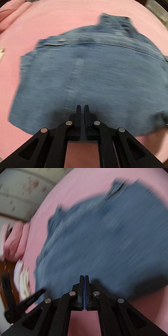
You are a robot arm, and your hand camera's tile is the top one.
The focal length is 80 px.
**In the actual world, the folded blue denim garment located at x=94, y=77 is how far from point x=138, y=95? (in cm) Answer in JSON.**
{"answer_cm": 8.5}

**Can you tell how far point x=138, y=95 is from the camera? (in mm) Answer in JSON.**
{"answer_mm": 114}

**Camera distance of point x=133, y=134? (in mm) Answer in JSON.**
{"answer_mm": 104}

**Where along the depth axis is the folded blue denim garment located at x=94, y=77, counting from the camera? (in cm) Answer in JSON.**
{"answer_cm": 13.3}

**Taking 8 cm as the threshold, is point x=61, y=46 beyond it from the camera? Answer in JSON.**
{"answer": true}

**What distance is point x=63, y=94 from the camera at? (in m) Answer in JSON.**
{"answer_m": 0.133}

